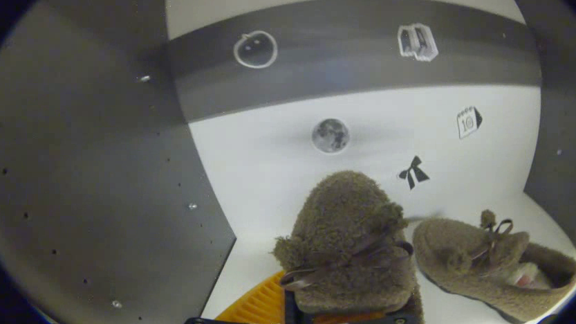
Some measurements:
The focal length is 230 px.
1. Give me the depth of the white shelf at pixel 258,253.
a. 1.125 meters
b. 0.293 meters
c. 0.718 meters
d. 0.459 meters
b.
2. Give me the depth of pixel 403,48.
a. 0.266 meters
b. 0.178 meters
b.
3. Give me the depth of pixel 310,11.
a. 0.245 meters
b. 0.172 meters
b.
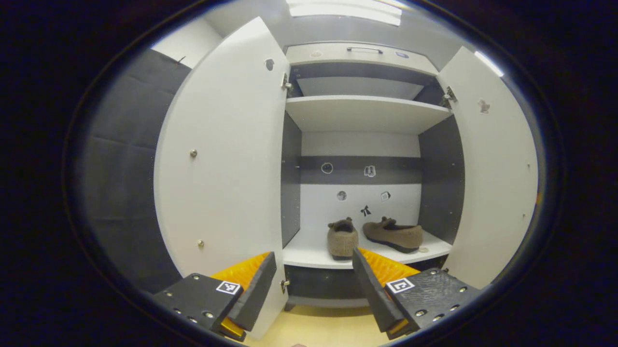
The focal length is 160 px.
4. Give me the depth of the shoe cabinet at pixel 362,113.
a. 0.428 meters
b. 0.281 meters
a.
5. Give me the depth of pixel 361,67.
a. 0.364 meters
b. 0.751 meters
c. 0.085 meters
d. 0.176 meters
a.
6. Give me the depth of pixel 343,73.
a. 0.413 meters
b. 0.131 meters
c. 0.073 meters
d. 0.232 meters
a.
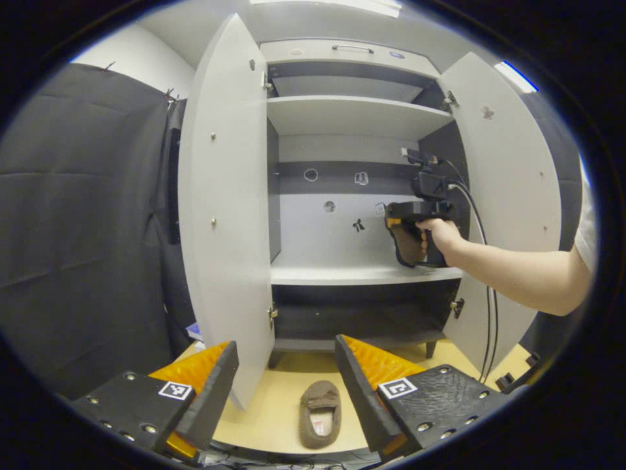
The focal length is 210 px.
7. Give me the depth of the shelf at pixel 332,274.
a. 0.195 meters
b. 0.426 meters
b.
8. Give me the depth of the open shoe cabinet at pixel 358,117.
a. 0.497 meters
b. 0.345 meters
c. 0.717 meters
a.
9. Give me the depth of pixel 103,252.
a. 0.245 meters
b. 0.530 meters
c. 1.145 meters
b.
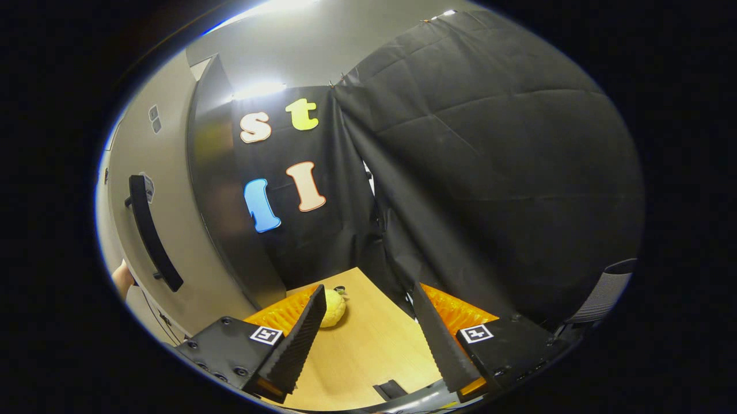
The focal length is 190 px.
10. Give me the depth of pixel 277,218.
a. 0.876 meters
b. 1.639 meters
a.
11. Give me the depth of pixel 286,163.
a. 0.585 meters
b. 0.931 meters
b.
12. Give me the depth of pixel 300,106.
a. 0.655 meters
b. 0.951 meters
b.
